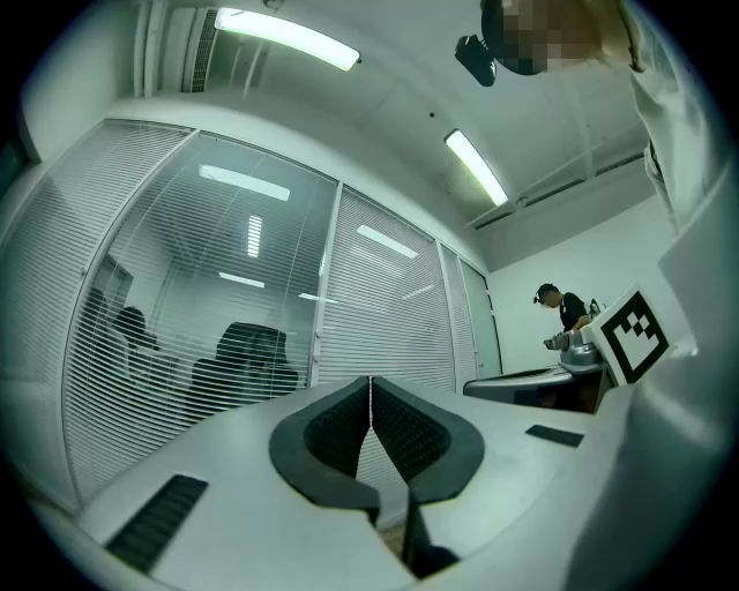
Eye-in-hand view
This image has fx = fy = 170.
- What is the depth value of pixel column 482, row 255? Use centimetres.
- 287.9 centimetres
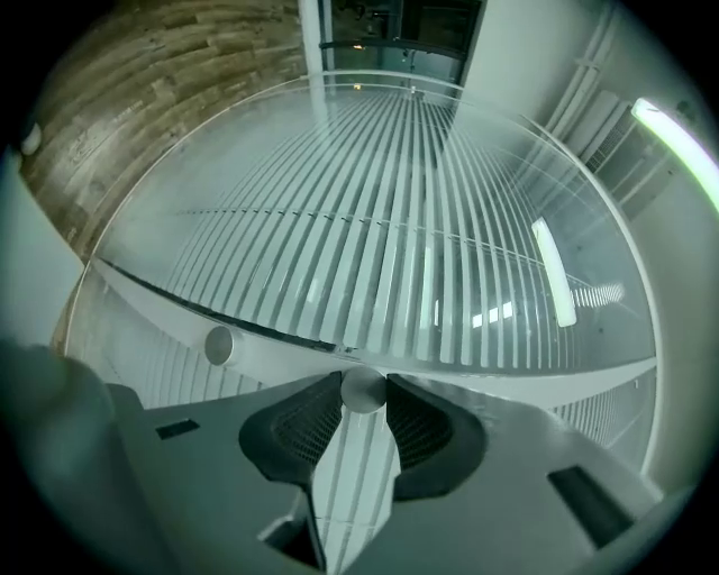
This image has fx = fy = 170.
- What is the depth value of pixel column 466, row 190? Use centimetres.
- 22.9 centimetres
